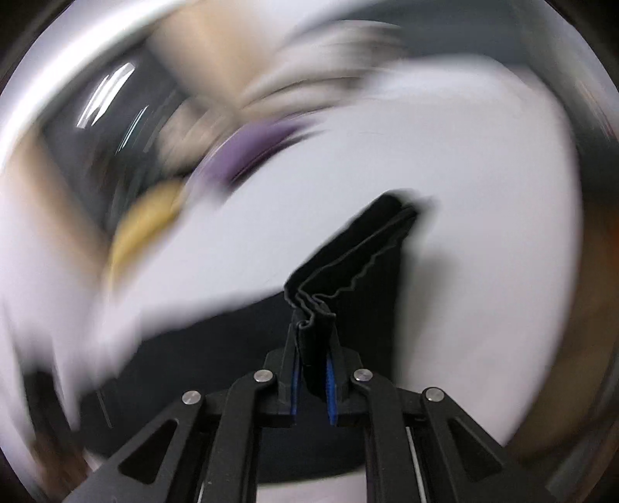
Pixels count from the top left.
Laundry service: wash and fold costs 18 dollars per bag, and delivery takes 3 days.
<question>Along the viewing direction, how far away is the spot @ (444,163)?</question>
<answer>29 cm</answer>
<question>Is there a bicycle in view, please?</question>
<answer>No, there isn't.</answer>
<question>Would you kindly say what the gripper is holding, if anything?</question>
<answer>The gripper is holding a fold of dark fabric.</answer>
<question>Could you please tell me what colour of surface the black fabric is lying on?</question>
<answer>On a white surface.</answer>
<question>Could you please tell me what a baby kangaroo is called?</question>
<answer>A baby kangaroo is called a joey.</answer>
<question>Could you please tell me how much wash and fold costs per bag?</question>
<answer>Wash and fold costs 18 dollars per bag.</answer>
